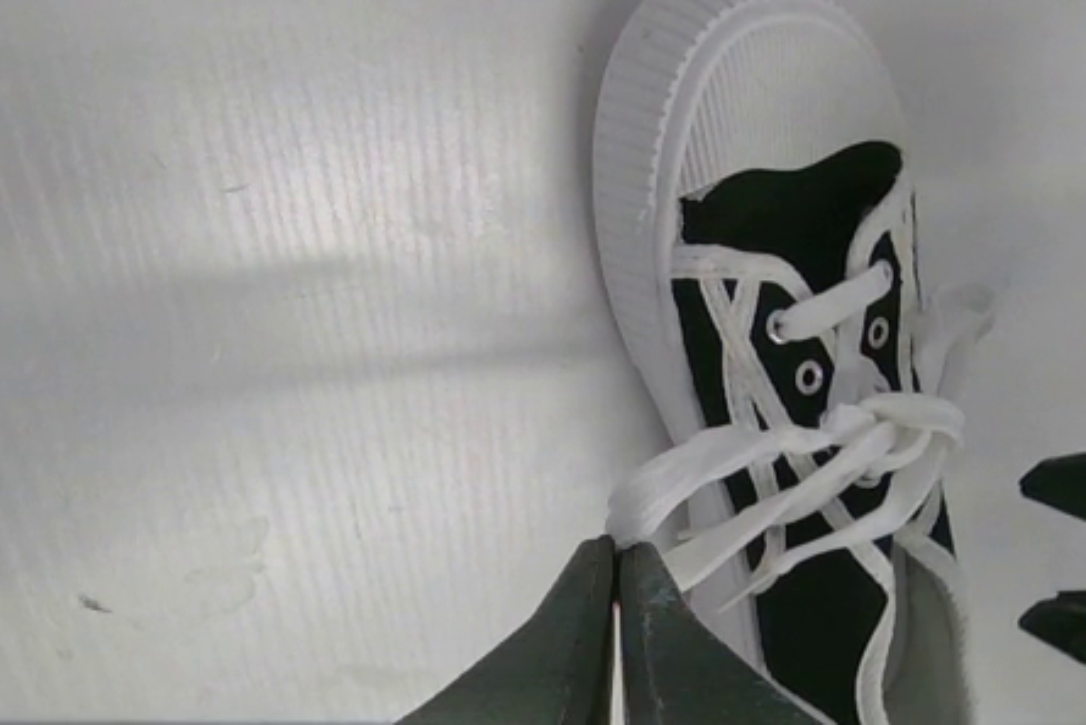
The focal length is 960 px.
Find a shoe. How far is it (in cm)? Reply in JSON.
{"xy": [752, 186], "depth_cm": 23.6}
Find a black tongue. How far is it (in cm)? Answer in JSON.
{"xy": [801, 216], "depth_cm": 24.7}
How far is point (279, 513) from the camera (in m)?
0.241
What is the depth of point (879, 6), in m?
0.286
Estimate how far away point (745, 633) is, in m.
0.273
